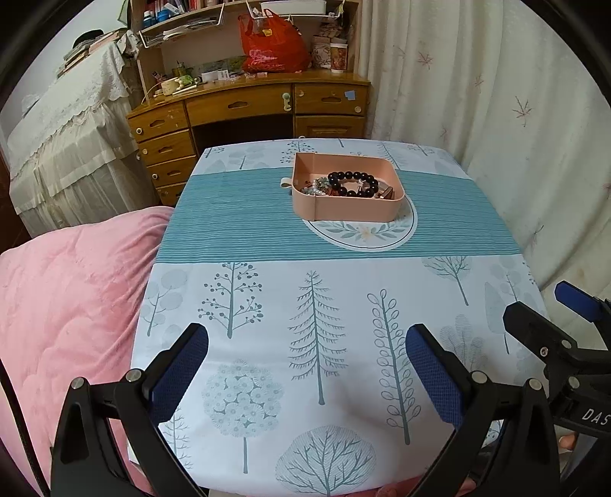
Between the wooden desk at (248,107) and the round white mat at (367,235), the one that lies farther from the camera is the wooden desk.
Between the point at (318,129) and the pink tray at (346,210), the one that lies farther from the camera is the point at (318,129).
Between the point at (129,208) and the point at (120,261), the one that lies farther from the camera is the point at (129,208).
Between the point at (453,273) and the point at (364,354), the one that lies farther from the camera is the point at (453,273).
